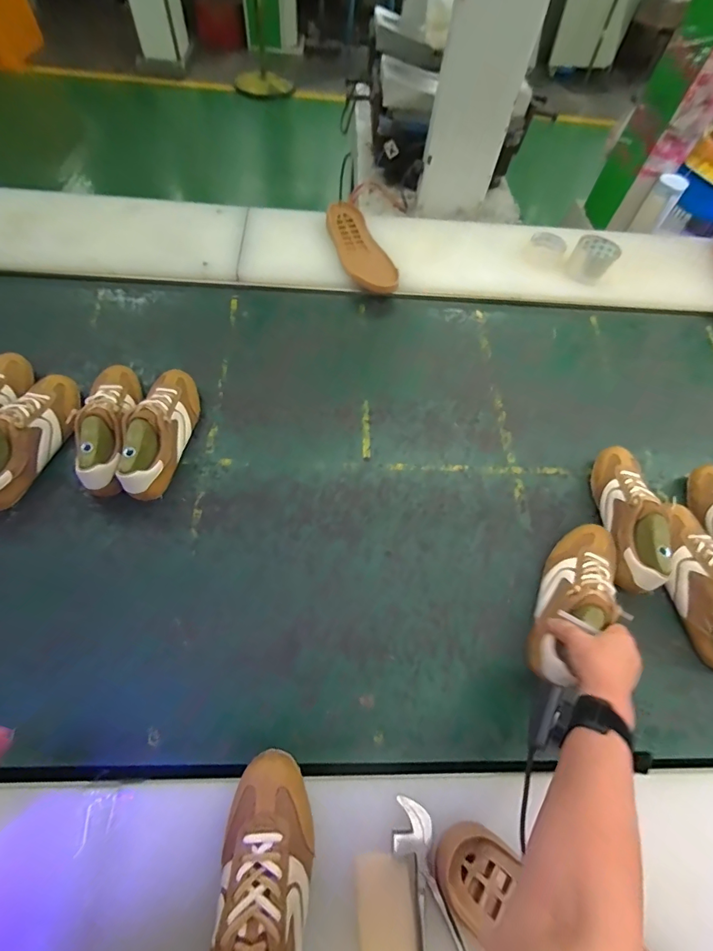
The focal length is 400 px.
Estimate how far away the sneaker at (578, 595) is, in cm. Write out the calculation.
Edges: (596, 525), (559, 686)
Real size across the line of sight ≈ 23.1 cm
Size in the image = √((596 − 559)² + (686 − 525)²) = 165 px
Depth = focal length × real size / size in the image = 400 × 23.1 / 165 = 56.0 cm
